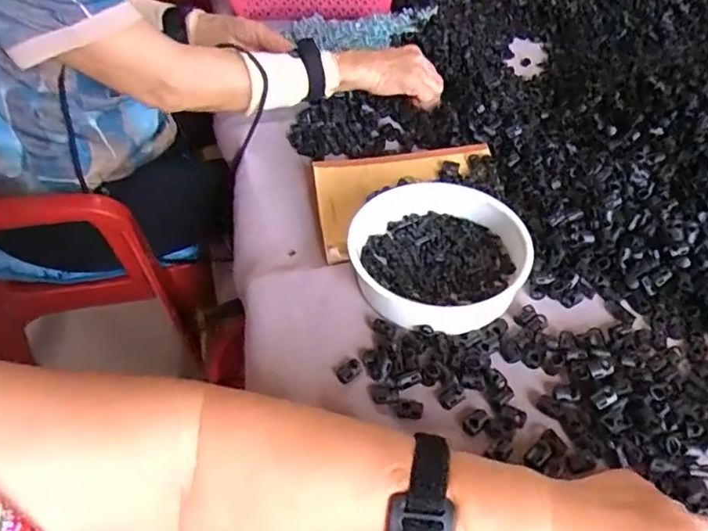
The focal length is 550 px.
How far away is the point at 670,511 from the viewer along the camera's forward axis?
1.028 feet

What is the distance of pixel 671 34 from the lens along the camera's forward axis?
0.813 metres

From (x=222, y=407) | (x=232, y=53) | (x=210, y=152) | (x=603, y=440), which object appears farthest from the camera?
(x=210, y=152)

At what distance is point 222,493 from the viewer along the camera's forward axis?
12.44 inches

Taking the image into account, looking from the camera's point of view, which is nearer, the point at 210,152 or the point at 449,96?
the point at 449,96

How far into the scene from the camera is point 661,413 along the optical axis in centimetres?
41.3

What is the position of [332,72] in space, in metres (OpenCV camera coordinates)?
(-0.024, -0.228, 0.639)

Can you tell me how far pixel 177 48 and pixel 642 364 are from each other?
531 mm

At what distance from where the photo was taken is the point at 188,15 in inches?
30.66

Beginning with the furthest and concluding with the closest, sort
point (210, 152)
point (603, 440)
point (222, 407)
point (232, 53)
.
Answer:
1. point (210, 152)
2. point (232, 53)
3. point (603, 440)
4. point (222, 407)

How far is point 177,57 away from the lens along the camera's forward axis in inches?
21.95

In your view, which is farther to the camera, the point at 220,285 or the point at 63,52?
the point at 220,285

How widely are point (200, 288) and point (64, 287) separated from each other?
0.633 ft

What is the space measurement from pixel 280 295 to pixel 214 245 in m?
0.375

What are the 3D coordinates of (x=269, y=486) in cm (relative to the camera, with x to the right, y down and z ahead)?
(-4.4, 12.0, 31.9)

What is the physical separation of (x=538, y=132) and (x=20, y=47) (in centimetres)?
54.6

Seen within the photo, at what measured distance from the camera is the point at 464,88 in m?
0.719

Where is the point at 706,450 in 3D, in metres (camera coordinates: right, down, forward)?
(0.263, 0.138, 0.398)

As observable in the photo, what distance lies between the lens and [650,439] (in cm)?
40.3

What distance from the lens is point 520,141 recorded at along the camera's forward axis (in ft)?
2.072

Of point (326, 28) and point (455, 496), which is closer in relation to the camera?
point (455, 496)

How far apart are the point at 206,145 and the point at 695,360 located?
68.5cm

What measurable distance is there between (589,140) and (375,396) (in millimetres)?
413
